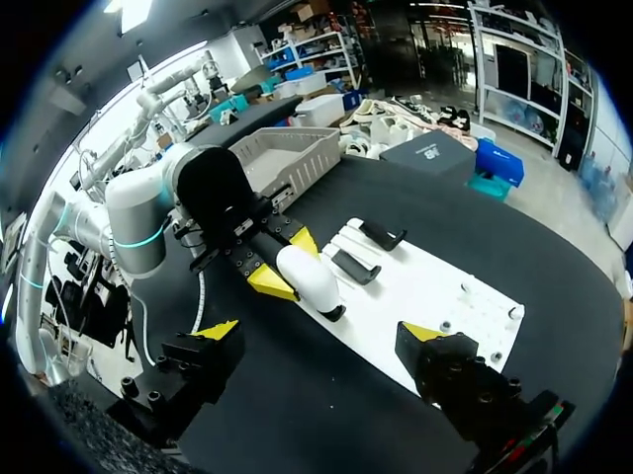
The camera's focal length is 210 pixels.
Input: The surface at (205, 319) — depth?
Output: About 30.8 centimetres
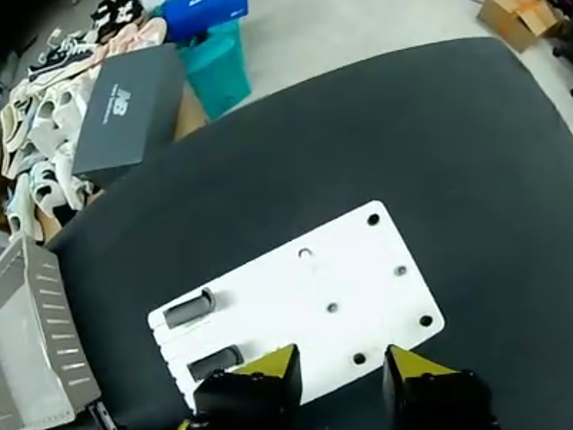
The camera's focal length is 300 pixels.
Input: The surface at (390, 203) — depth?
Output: About 32.1 centimetres
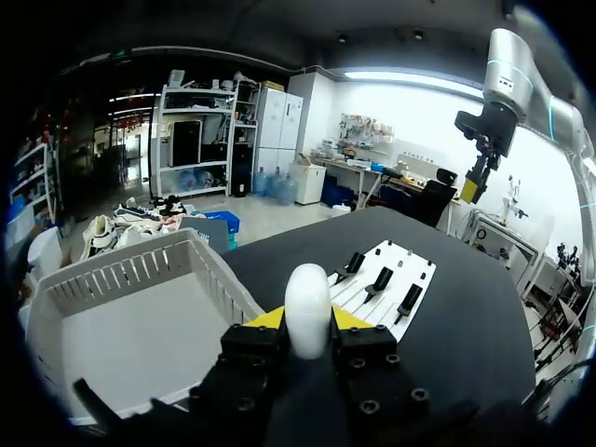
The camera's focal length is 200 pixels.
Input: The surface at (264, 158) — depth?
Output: About 310.1 centimetres
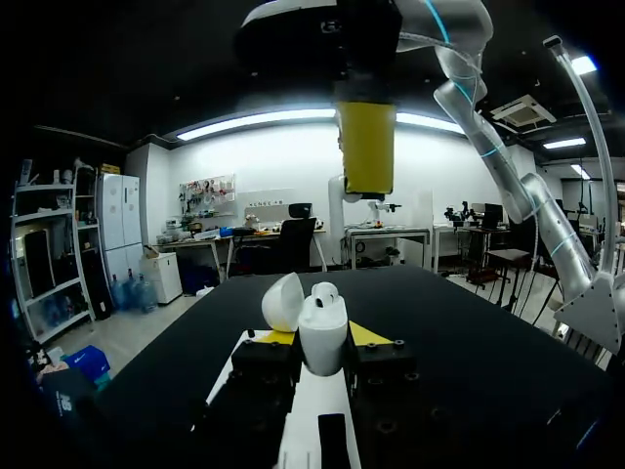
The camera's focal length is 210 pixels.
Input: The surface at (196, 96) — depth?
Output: About 215.6 centimetres
